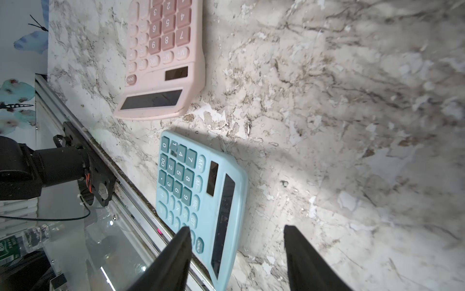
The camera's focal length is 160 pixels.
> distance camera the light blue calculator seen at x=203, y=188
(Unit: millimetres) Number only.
158
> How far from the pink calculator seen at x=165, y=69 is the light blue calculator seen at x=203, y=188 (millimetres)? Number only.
122
